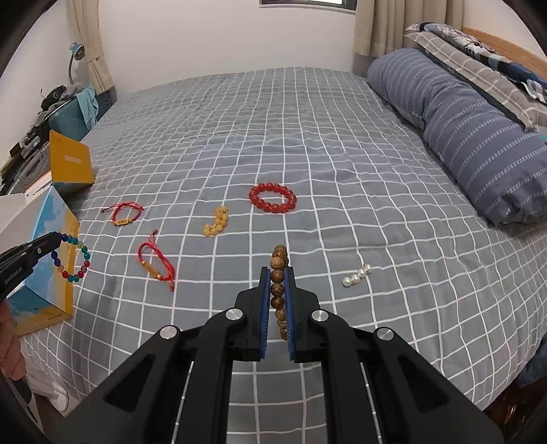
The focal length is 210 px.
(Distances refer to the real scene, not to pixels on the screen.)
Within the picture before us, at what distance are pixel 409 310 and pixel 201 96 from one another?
0.997 meters

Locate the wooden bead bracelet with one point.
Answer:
[279, 273]

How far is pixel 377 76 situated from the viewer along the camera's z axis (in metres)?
0.665

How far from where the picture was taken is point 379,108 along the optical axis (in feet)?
2.237

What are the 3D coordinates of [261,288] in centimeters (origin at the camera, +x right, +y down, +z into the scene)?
(-0.8, 3.2, 9.8)

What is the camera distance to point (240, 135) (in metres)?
0.526

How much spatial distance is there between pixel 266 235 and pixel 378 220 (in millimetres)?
177

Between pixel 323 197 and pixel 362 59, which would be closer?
pixel 323 197

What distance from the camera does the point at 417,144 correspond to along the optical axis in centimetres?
50.6

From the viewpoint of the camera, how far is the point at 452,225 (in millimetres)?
285

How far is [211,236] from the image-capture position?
0.965 feet

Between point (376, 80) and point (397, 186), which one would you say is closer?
point (397, 186)

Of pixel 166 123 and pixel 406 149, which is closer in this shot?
pixel 406 149

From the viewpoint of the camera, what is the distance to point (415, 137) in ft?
1.776

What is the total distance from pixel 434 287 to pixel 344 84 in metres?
0.914

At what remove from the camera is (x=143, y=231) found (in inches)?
11.89

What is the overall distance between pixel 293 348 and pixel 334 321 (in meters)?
0.019

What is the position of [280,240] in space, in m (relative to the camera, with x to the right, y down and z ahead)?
(0.002, 0.024, 0.291)
